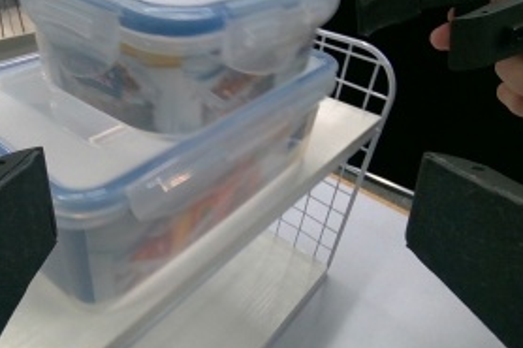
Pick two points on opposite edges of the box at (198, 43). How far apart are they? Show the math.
Physical size ≈ 12.8 cm
Endpoints: (38, 43), (309, 43)
Size in pixels = 309 - 38 = 271 px
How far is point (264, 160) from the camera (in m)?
0.22
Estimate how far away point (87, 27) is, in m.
0.15
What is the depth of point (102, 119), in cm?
17.2
